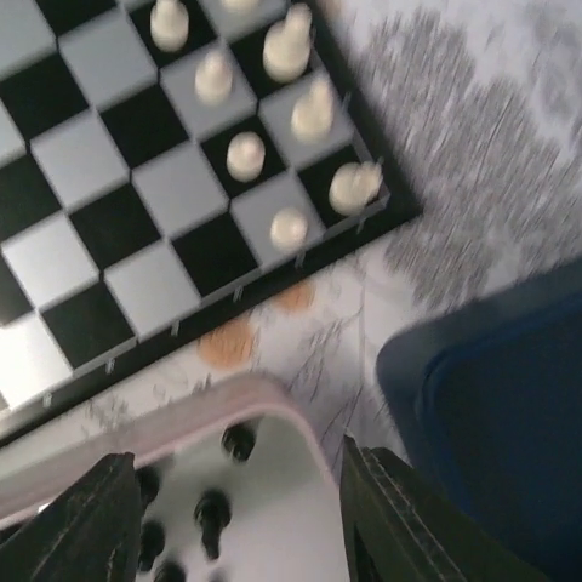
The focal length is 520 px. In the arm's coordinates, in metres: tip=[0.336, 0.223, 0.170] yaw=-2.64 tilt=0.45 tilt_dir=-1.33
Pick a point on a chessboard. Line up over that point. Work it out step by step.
Chessboard: pixel (68, 172)
Spot straight below the gripper: (215, 362)
Error right in the picture ≈ -0.063 m
Error up in the picture ≈ 0.086 m
Picture right, in the arm's axes = (cos(yaw), sin(yaw)) = (cos(-2.64), sin(-2.64)) = (-0.877, -0.481)
Picture up, in the arm's axes = (-sin(yaw), cos(yaw)) = (0.481, -0.877)
Move = error right · picture right + error up · picture up = -0.063 · (-0.877, -0.481) + 0.086 · (0.481, -0.877) = (0.097, -0.045) m
Target = tip + move = (0.336, 0.223) + (0.097, -0.045) = (0.433, 0.178) m
Length of the move = √(0.097² + (-0.045)²) = 0.107 m
Lined up before moving (within 0.02 m)? 0.107 ≥ 0.02, so no
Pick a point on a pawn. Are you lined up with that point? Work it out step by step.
Pawn: pixel (214, 506)
Spot straight below the gripper: (215, 362)
Error right in the picture ≈ -0.002 m
Error up in the picture ≈ -0.066 m
Picture right, in the arm's axes = (cos(yaw), sin(yaw)) = (cos(-2.64), sin(-2.64)) = (-0.877, -0.481)
Picture up, in the arm's axes = (-sin(yaw), cos(yaw)) = (0.481, -0.877)
Move = error right · picture right + error up · picture up = -0.002 · (-0.877, -0.481) + (-0.066) · (0.481, -0.877) = (-0.030, 0.059) m
Target = tip + move = (0.336, 0.223) + (-0.030, 0.059) = (0.306, 0.282) m
Length of the move = √((-0.030)² + 0.059²) = 0.066 m
Lined up (within 0.02 m)? 0.066 ≥ 0.02, so no
